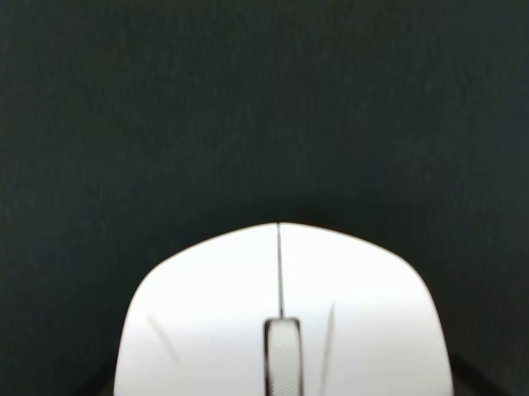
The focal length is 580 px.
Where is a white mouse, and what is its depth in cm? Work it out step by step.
Location: (278, 341)
Endpoints: (121, 341), (444, 341)
Size in the image = 444 - 121 = 323 px
Physical size ~ 5.4 cm
Distance from the camera = focal length * physical size / size in the image = 580 * 5.4 / 323 = 9.7 cm
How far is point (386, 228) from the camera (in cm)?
11.5
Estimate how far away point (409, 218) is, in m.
0.115
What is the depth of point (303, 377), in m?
0.095
